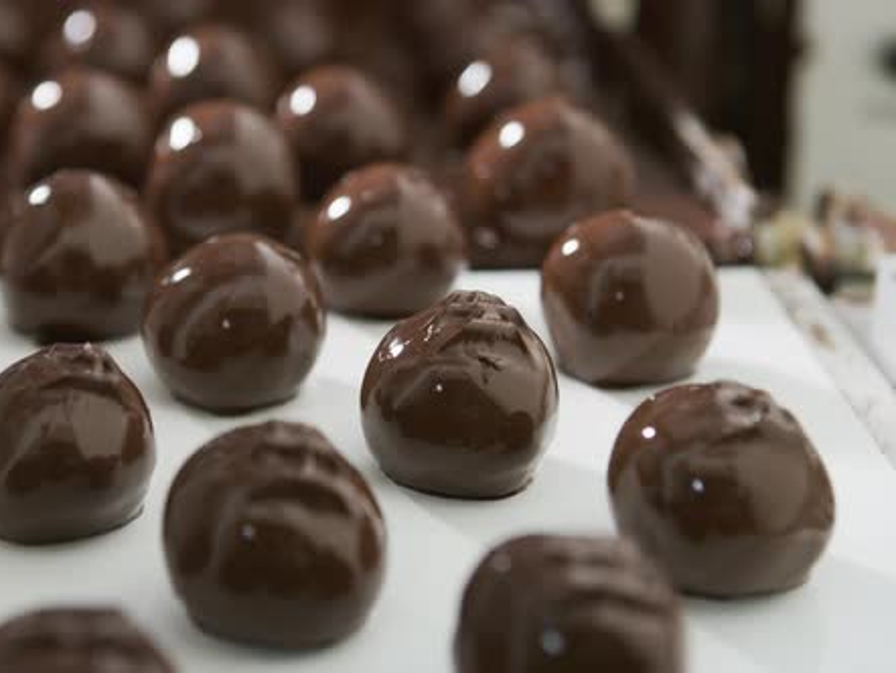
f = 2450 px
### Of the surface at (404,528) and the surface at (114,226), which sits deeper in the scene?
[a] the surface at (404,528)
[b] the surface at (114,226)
b

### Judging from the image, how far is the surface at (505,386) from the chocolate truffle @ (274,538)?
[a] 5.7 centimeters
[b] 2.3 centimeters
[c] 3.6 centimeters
a

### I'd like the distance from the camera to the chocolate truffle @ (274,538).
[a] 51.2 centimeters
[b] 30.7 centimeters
b

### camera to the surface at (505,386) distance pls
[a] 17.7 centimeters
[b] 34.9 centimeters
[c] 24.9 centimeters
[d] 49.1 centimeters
b

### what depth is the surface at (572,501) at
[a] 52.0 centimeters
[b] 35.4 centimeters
b

